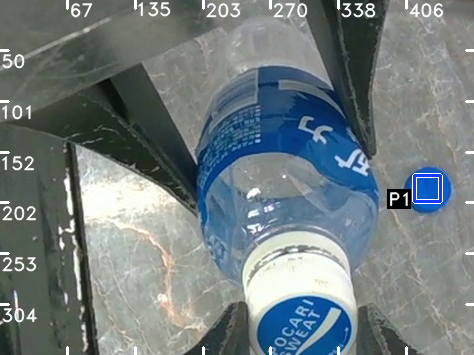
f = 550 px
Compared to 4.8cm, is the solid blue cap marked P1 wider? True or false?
false
